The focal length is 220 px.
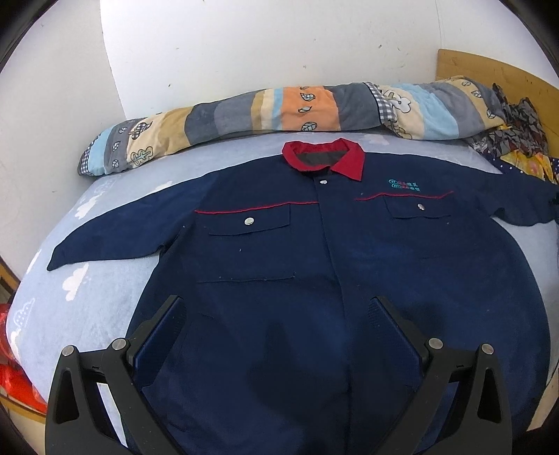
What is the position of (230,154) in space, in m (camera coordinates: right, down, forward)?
(-0.131, -0.216, 0.547)

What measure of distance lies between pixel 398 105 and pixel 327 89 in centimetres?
24.0

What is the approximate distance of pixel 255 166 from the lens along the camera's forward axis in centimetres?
45.2

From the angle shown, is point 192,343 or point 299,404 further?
point 192,343

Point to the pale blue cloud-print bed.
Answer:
(87, 308)

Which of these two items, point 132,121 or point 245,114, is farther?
point 132,121

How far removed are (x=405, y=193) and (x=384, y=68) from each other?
3.400 feet

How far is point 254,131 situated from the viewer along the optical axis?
604mm

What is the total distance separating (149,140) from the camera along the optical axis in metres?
0.60

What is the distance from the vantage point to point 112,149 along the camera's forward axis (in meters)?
0.60

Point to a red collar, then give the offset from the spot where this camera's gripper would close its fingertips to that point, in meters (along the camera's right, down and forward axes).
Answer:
(350, 162), offset (0.145, -0.176, 0.267)

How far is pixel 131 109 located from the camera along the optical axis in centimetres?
91.4

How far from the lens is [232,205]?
35.1 centimetres

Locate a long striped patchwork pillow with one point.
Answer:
[279,112]

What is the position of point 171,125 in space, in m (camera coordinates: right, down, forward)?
(-0.362, -0.365, 0.593)

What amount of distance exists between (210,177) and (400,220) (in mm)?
383

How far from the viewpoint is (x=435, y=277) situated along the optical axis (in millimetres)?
202

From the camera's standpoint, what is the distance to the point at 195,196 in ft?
1.30

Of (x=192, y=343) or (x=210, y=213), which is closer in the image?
(x=192, y=343)

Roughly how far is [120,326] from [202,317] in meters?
0.14
